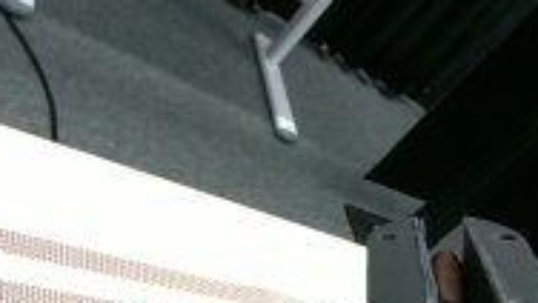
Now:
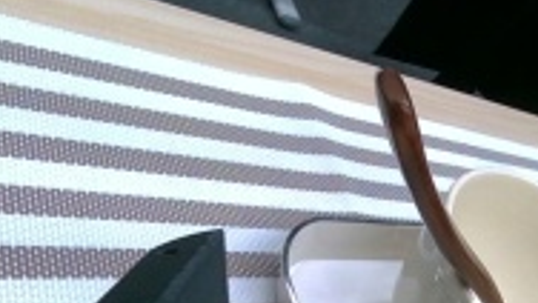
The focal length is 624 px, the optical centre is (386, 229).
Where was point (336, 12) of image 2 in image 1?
[334, 131]
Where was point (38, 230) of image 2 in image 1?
out of view
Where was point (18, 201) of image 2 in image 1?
out of view
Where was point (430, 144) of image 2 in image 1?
out of view
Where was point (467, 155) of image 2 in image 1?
out of view
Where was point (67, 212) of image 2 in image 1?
out of view
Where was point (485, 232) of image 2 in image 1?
out of view
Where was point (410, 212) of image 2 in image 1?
out of view
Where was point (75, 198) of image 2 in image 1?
out of view
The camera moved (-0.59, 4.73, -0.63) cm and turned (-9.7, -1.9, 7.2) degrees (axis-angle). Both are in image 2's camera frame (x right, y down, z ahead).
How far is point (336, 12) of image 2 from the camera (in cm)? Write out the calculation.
Same point in image 1: (334, 131)
Lens distortion: small
Without the rotation = (334, 131) rotated by (9.7, 1.9, -7.2) degrees = (334, 26)
Parallax in y = 26 - 12 = 14 px
Pixels from centre = 26 - 229 = -203 px
Depth = (focal length · move down - pixels from centre · move ahead) / parallax = (624 · 4.73 - (-203) · (-0.63)) / 14 = (2951.52 - 127.89) / 14 = 2823.63 / 14 = 201.7 cm
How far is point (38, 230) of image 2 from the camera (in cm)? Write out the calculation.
Same point in image 1: out of view, so can't triangulate
Estimated depth ≈ 18.8 cm
